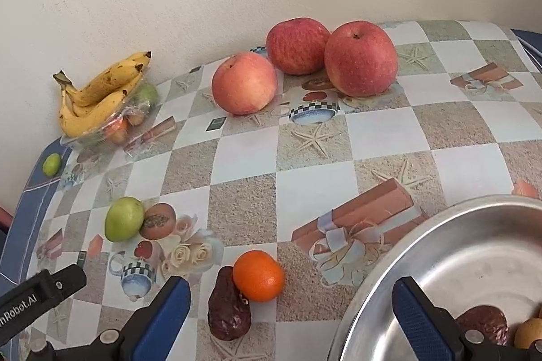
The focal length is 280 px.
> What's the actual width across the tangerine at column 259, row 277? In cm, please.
about 3.6 cm
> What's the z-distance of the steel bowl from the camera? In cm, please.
about 15.3 cm
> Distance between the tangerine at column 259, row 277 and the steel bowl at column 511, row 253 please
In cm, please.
about 18.6 cm
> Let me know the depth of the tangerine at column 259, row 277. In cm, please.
about 17.5 cm
